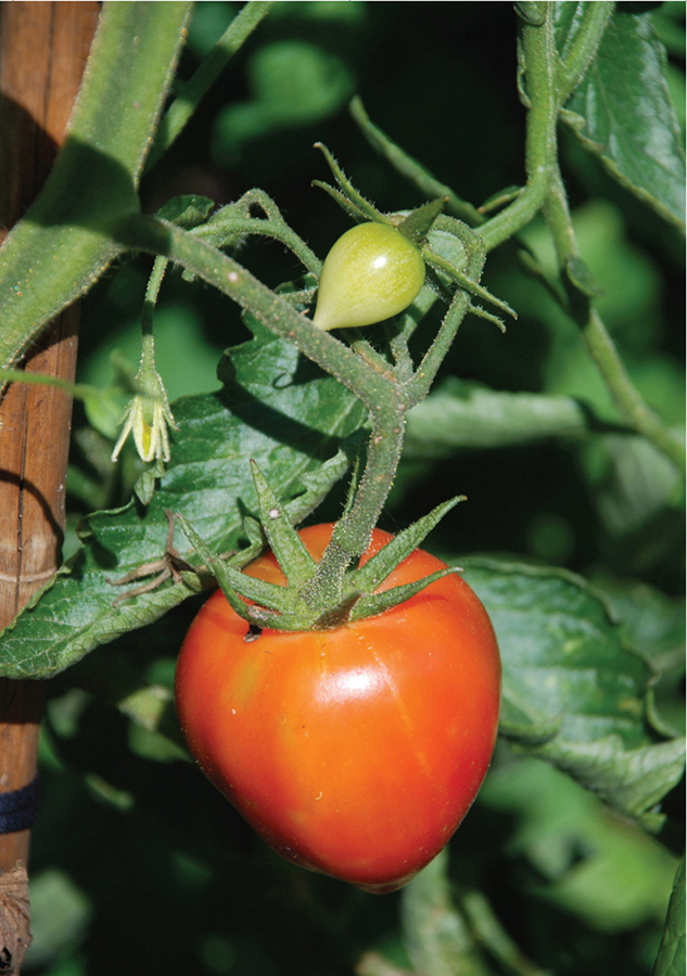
**Question:** ok so the red tomato seen at 348,723 and the tomato leaf seen at 576,685, which one is further away from the camera in this shot
**Answer:** the tomato leaf

**Question:** The tomato leaf seen at 576,685 less wide than 3.7 inches?
**Answer:** yes

**Question:** Can you estimate how wide the green tomato seen at 368,278 actually is (inches)? Round it.
**Answer:** 1 inch

**Question:** Quick check: width of the green calyx seen at 310,575 (inches)? Round it.
**Answer:** 2 inches

**Question:** Would the red tomato seen at 348,723 make it through a 4 inches-wide passage?
**Answer:** yes

**Question:** Quick check: how far is the green leaf seen at 633,115 from the green calyx seen at 310,575 (inches)? Round it.
**Answer:** 6 inches

